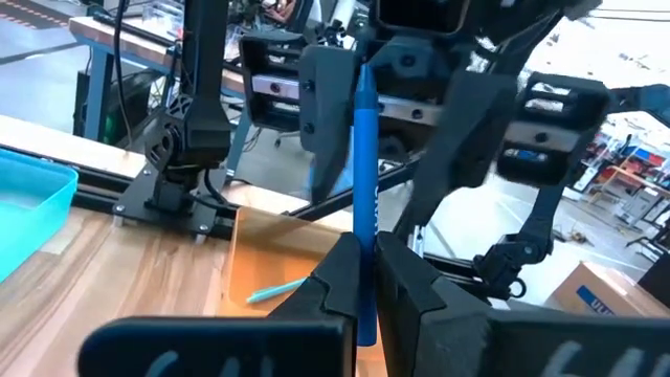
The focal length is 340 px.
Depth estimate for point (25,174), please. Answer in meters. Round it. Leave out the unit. 0.41
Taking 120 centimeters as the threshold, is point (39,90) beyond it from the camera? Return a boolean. true
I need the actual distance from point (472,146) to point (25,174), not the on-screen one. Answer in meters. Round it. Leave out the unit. 0.52
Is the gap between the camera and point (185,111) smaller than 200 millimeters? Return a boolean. false
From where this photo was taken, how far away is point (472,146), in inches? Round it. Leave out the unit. 6
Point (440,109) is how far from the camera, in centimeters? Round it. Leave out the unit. 17
